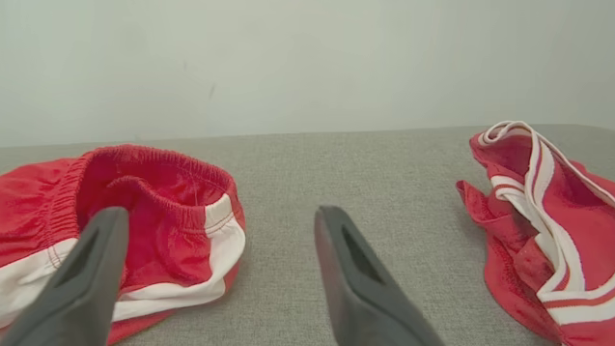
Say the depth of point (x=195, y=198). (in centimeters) Point (x=195, y=198) sits about 29.0 centimeters away.
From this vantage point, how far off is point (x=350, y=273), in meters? That's 0.089 meters.
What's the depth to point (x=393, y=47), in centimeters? 59.0 centimeters.
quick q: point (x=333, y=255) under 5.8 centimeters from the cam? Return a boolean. false
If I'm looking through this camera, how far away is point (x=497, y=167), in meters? Roughly 0.324 meters.
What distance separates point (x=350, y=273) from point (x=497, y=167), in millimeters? Looks like 262 millimeters.
